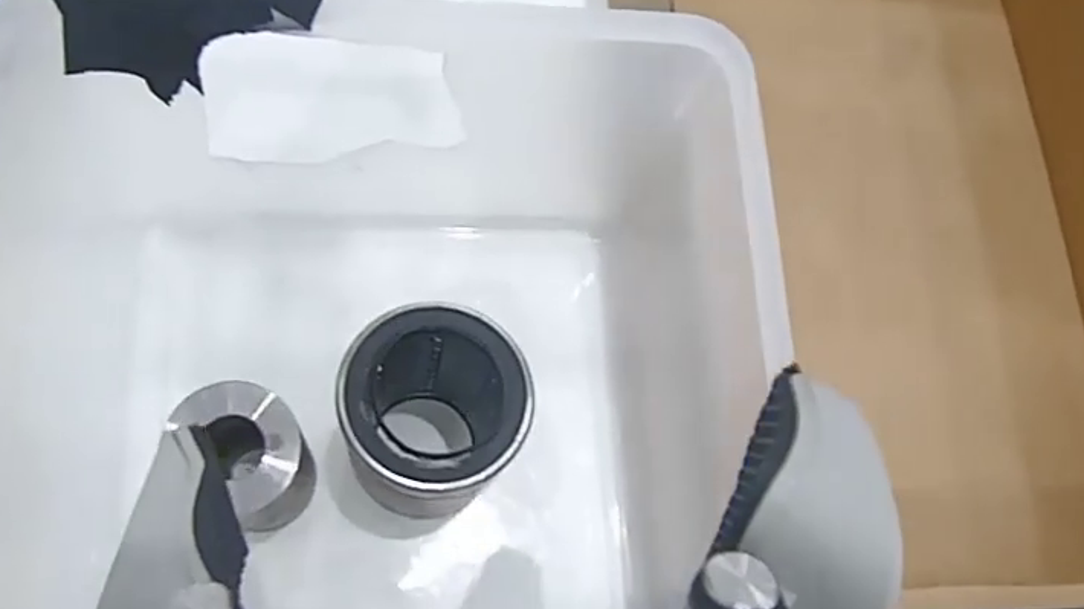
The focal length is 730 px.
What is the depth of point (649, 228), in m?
0.252
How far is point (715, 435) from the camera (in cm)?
20.3
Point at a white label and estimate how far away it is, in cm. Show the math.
Position in the image: (336, 99)
Opposite edges: (203, 98), (454, 98)
Span in the image = 454 - 203 = 251 px
Physical span ~ 7.1 cm
Distance = focal length * physical span / span in the image = 730 * 7.1 / 251 = 20.6 cm
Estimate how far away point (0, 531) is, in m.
0.171
